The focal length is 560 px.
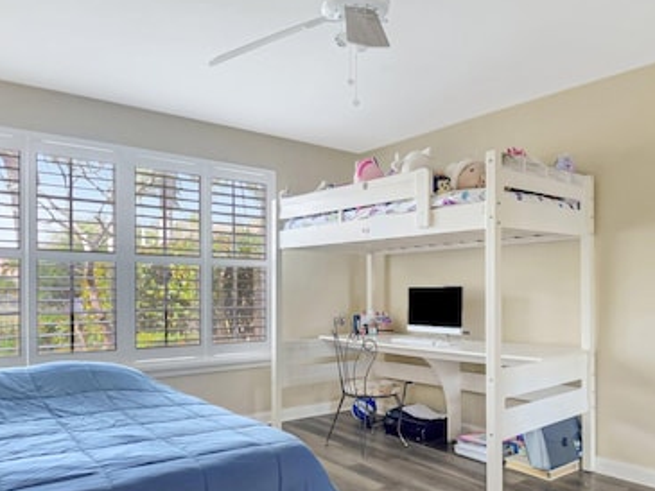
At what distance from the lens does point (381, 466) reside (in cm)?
342

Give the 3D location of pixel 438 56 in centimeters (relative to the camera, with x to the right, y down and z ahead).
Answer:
(62, -103, 316)

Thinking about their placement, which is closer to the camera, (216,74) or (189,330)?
(216,74)

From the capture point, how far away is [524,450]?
130 inches

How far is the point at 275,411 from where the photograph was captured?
13.9ft

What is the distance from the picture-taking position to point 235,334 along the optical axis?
444cm

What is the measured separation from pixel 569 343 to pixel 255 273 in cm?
245

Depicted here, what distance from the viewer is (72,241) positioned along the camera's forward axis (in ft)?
12.4

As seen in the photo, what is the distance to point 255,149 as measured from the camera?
4658 mm

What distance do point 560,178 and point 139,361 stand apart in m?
3.00

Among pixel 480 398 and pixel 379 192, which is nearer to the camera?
pixel 379 192

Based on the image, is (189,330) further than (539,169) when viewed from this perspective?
Yes

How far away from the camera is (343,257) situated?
16.8ft

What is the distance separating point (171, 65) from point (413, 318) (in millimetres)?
2468

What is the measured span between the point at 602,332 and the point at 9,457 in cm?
308

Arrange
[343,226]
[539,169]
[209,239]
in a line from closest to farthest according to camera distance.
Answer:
[539,169] < [343,226] < [209,239]

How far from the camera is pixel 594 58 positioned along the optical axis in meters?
3.12

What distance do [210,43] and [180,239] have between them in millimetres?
1607

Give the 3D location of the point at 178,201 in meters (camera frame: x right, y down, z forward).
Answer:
(-1.09, -0.31, 4.26)

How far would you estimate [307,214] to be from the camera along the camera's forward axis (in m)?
4.00

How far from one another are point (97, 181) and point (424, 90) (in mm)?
2264

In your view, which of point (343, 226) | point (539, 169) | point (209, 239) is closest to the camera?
point (539, 169)

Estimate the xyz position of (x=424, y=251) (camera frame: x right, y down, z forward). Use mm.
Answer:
(802, 62, 4577)
